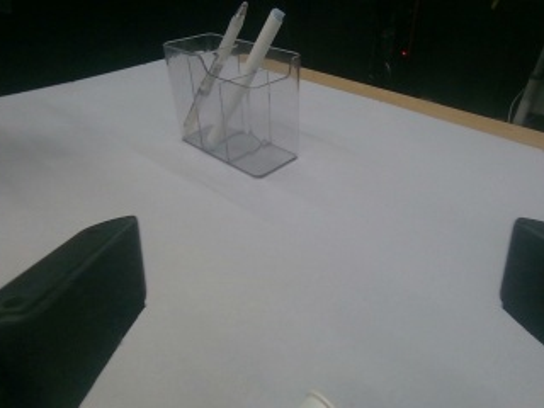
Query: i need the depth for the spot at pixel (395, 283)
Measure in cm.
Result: 24.0 centimetres
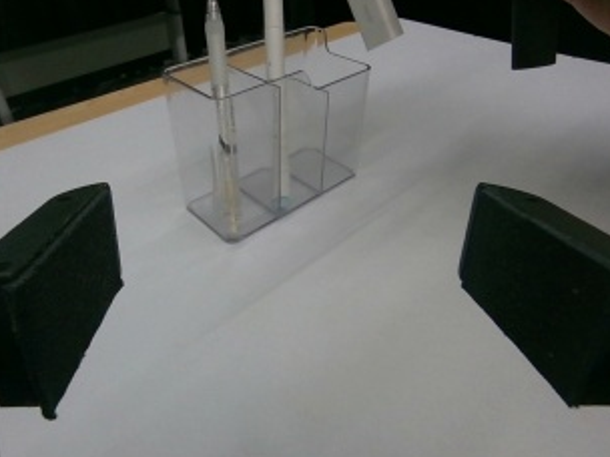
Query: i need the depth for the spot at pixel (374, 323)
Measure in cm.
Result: 24.2 centimetres
